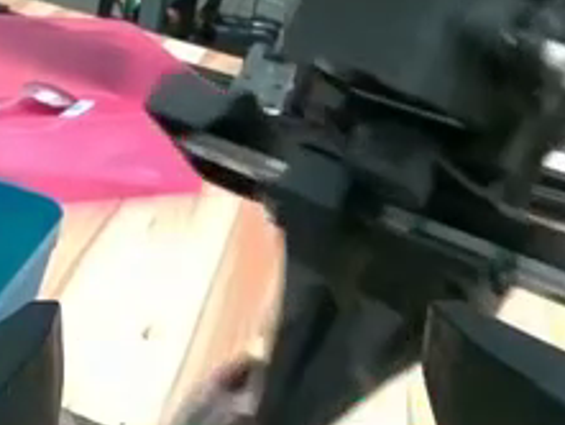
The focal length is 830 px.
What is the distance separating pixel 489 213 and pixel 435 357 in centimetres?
13.3

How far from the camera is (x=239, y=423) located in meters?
0.247

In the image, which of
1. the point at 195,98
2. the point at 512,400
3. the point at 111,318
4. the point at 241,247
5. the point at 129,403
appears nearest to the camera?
the point at 512,400

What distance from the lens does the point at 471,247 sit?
23.2 centimetres

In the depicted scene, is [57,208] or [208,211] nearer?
[57,208]

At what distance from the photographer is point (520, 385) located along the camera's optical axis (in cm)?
8.6

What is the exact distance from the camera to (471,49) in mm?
198

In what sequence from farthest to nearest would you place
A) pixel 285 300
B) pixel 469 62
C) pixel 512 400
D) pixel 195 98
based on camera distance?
pixel 195 98 → pixel 285 300 → pixel 469 62 → pixel 512 400

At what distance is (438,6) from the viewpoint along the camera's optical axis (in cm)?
19.7

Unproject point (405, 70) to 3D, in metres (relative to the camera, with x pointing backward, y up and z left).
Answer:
(-0.197, 0.033, -0.028)

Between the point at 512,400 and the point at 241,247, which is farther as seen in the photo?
the point at 241,247

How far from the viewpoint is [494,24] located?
19.4cm

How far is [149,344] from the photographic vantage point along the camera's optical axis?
1.456ft

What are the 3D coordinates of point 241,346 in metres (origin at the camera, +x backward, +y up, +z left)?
(-0.466, -0.075, 0.024)

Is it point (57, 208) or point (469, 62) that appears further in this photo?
point (57, 208)

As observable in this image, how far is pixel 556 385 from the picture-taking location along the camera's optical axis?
0.274 ft

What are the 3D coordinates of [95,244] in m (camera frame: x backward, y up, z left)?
(-0.511, -0.020, 0.118)

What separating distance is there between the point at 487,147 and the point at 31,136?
360 millimetres

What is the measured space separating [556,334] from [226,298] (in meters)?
0.229

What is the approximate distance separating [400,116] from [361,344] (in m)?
0.064

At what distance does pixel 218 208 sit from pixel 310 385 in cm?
36.7

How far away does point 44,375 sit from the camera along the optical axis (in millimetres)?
90

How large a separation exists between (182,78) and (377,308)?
100 millimetres
